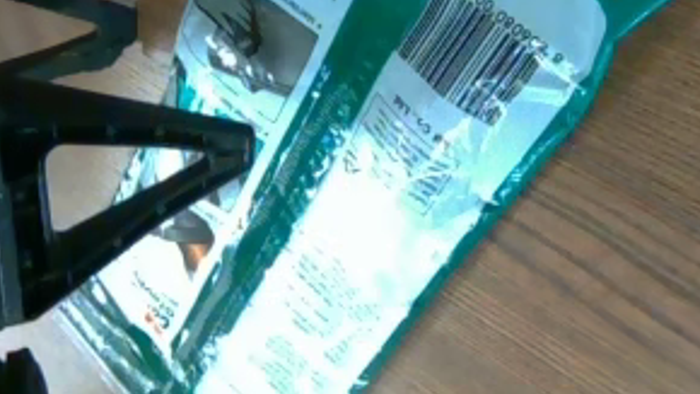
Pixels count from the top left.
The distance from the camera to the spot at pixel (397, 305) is 27.1 cm.
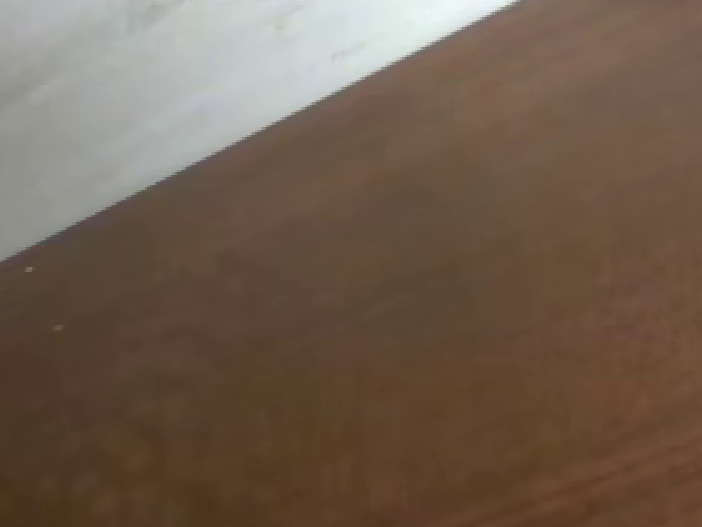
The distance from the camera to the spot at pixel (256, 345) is 42.4 cm.
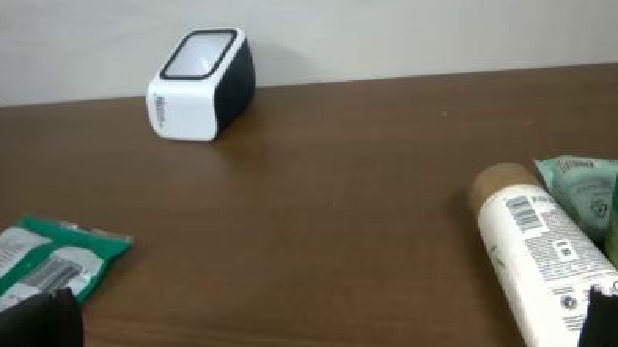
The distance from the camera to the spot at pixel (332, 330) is 31.7 cm.
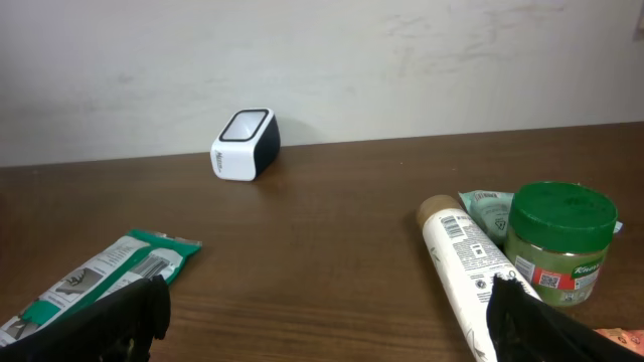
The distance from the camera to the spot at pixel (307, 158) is 60.0 cm.
